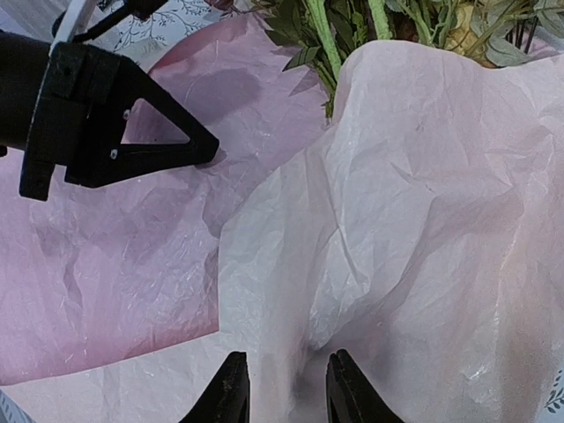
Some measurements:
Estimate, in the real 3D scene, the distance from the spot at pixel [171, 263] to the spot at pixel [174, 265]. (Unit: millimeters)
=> 3 mm
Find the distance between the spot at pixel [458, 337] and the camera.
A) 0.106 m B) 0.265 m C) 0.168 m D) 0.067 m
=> A
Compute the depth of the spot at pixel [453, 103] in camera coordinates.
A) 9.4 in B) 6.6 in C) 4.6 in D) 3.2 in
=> C
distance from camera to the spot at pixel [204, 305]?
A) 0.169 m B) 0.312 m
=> A
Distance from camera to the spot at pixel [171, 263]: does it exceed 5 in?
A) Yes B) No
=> A
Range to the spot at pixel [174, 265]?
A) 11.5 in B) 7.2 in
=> B
